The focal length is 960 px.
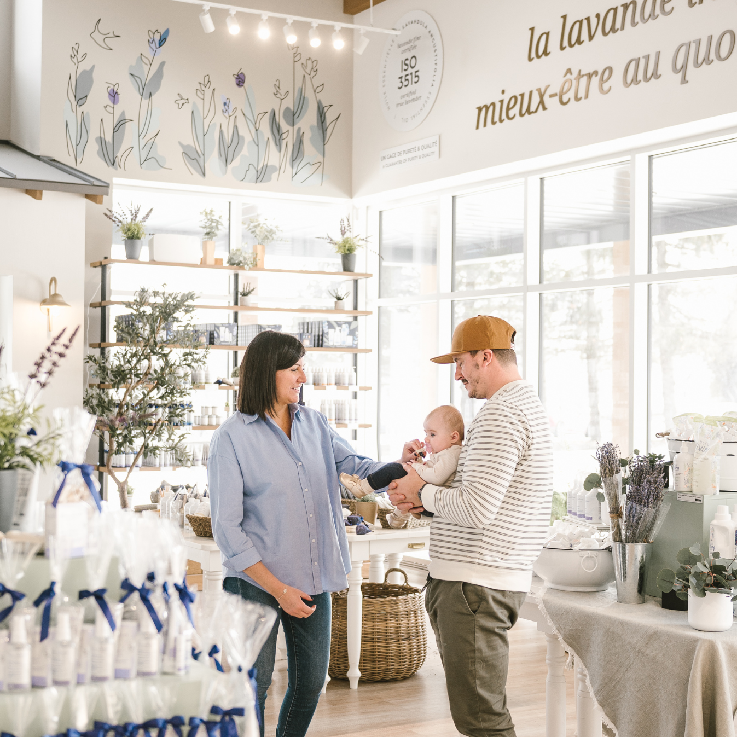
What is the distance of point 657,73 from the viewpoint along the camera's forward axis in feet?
18.8

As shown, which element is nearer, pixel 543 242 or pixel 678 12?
pixel 678 12

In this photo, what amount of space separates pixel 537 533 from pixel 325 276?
616 cm

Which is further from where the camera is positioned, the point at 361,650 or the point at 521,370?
the point at 521,370

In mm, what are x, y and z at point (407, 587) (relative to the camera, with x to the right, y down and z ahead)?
(215, 1215, 5341)

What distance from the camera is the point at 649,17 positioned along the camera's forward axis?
19.0ft

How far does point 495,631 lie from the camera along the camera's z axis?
2.78m

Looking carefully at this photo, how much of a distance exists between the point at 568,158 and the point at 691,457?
3885 mm

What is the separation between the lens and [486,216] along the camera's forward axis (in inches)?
304

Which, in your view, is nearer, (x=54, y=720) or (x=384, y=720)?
(x=54, y=720)

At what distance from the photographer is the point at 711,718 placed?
275 centimetres

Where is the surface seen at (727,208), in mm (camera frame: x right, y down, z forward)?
(2148, -956, 5750)

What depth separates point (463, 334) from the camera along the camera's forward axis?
2.91 metres

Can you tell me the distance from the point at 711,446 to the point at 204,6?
5.25 m

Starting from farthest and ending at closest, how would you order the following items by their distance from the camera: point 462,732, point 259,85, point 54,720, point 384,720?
point 259,85
point 384,720
point 462,732
point 54,720

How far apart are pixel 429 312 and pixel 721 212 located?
302 centimetres

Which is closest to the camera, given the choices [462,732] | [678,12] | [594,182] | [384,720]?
[462,732]

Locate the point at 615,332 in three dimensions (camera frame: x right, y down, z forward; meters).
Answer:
(1.67, -0.24, 6.51)

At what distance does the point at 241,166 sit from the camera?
8.28 metres

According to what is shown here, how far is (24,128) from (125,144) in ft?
2.76

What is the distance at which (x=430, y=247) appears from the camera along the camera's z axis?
8298 mm

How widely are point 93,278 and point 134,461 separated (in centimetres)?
160

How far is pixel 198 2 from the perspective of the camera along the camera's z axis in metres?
6.72
